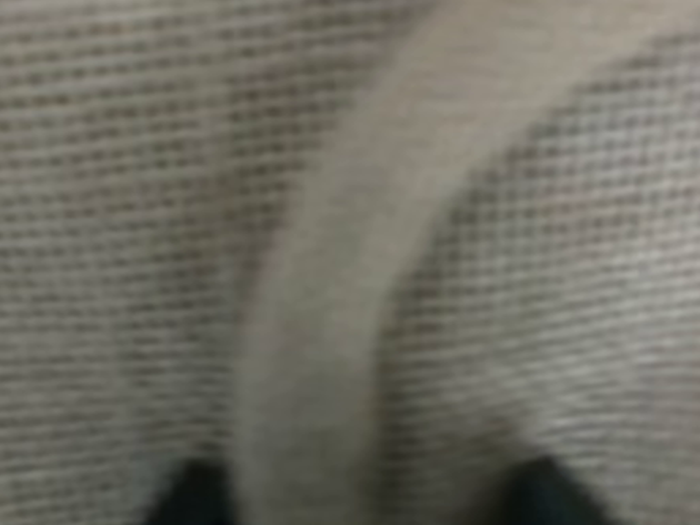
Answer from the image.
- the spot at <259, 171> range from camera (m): 0.115
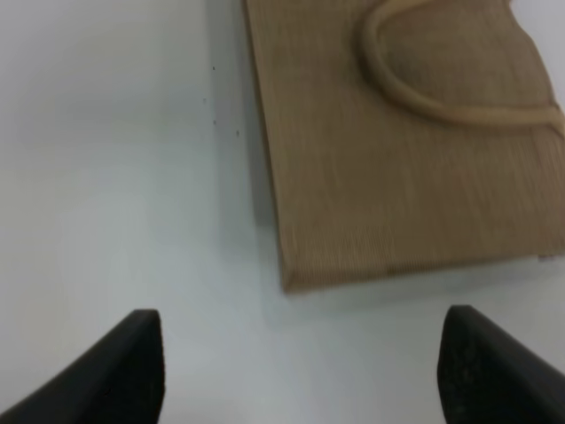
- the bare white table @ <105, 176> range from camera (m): 0.445
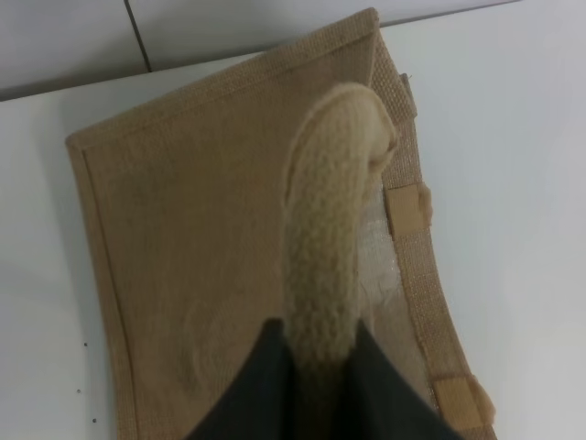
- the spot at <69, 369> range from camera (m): 0.409
